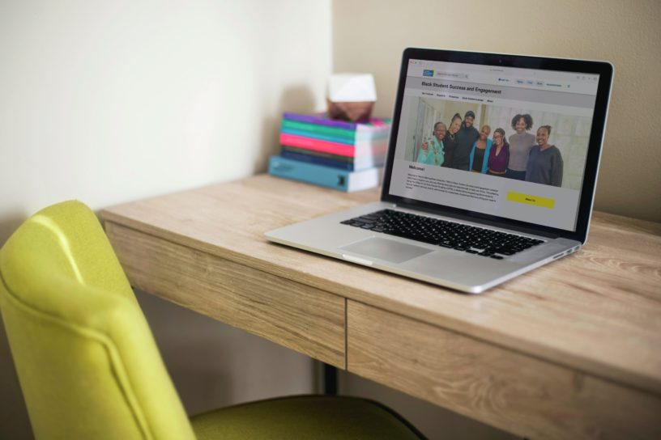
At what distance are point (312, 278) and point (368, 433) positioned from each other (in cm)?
32

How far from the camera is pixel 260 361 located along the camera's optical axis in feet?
5.66

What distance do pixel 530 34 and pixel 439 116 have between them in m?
0.28

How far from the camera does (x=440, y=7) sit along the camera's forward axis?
1.45 metres

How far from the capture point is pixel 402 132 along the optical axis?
1.28 meters

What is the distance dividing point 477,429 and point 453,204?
2.11 feet

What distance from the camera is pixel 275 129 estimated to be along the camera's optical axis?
5.35 ft

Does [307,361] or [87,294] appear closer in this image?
[87,294]

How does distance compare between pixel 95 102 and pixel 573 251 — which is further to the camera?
pixel 95 102

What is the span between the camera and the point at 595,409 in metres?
0.74

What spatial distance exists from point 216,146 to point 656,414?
107 centimetres

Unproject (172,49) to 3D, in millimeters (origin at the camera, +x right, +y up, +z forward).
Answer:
(-322, 348, 1382)

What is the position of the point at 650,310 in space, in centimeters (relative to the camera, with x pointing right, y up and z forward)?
(40, -11, 85)

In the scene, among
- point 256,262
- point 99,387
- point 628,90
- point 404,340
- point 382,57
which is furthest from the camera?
point 382,57

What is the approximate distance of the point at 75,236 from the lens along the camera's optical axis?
953 mm

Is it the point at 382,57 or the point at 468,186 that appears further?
the point at 382,57

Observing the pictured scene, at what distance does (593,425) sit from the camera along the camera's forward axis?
747mm

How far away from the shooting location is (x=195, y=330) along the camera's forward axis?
5.13 ft

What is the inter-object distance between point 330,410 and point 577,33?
83 centimetres

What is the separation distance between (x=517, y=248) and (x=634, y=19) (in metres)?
0.50

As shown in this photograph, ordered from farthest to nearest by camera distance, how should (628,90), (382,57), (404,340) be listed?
(382,57)
(628,90)
(404,340)

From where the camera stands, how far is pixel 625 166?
4.17 ft

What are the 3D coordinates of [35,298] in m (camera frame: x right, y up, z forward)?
(-0.29, -0.08, 0.66)
